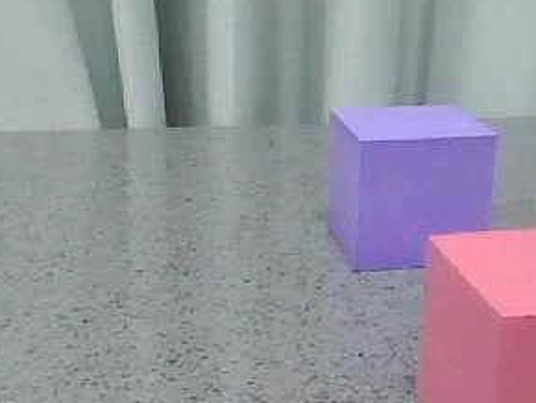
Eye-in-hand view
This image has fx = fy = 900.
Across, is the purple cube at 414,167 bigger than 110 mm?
no

